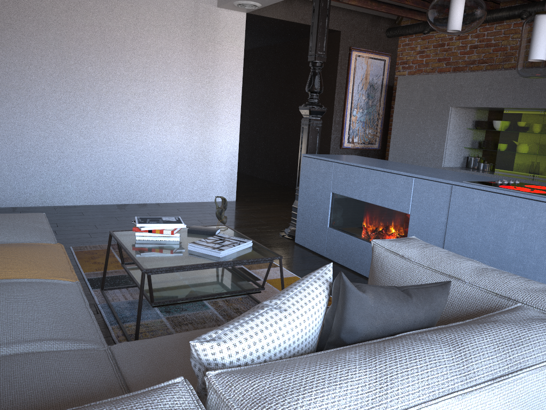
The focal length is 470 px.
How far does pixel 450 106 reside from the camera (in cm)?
563

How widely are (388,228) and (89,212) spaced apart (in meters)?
3.29

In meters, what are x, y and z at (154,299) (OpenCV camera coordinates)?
(-0.60, 0.46, 2.39)

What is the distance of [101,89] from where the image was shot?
531cm

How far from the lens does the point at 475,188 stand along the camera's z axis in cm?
273

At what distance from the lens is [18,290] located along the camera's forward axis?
1831mm

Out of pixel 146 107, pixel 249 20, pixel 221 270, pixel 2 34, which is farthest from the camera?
pixel 249 20

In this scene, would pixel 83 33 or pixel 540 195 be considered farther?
pixel 83 33

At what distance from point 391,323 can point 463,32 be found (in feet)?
8.09

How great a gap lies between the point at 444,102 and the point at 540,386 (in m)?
5.16

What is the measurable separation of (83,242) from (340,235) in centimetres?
215

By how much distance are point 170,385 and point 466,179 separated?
2659 millimetres

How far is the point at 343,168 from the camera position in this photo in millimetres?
3761

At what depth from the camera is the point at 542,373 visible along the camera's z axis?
1.07 meters

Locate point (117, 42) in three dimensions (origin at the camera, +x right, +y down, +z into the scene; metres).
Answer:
(-1.74, -1.85, 5.30)

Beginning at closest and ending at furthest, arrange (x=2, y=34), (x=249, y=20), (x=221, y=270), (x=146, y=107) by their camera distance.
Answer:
(x=221, y=270) < (x=2, y=34) < (x=146, y=107) < (x=249, y=20)

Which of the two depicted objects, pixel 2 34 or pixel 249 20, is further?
pixel 249 20

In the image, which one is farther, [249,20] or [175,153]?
[249,20]

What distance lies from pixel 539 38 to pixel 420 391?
2309 millimetres

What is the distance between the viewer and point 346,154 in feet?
23.6

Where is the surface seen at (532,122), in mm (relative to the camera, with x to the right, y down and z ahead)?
(2808, -923, 5108)

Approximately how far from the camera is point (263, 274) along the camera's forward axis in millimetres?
3467

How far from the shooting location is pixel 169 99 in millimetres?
5710
